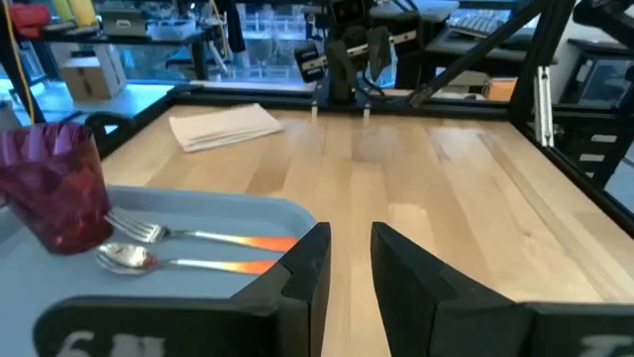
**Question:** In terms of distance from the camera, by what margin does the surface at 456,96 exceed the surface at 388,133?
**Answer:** It's 111 millimeters deeper.

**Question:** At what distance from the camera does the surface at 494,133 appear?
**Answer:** 609 millimeters or so.

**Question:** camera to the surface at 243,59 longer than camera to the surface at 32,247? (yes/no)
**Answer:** Yes

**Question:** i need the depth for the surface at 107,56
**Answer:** 2988 millimeters, roughly.

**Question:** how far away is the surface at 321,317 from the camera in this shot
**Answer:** It's about 77 millimeters away.

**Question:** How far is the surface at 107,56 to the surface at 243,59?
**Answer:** Around 1252 millimeters.

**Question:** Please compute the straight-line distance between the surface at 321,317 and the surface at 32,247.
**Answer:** Best guess: 405 millimeters.

